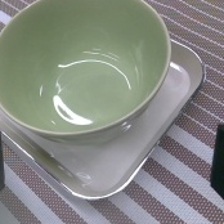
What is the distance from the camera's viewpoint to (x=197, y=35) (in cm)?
27.0

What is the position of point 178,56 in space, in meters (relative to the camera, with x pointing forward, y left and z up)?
(0.250, -0.056, 0.048)

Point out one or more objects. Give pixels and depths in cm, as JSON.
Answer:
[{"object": "small white square plate", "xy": [113, 171], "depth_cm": 21.1}, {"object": "green bowl", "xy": [81, 64], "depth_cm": 24.8}]

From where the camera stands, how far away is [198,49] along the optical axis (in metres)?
0.26

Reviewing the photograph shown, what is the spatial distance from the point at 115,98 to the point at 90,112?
0.079ft

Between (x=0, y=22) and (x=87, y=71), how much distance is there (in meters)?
0.13

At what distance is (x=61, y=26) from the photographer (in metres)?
0.23

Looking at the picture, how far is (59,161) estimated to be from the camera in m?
0.22

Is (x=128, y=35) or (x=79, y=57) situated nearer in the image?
(x=128, y=35)

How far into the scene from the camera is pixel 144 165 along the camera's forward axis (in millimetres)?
215

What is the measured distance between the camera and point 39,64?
22.9cm

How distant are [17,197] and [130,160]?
0.09 metres

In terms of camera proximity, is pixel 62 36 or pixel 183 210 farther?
pixel 62 36

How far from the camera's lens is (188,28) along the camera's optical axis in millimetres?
274

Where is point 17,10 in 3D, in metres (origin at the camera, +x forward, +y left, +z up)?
(0.307, 0.106, 0.113)

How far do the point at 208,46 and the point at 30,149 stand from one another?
0.18m

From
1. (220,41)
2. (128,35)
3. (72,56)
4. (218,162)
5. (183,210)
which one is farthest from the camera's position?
(220,41)

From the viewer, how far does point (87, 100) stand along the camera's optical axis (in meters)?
0.24
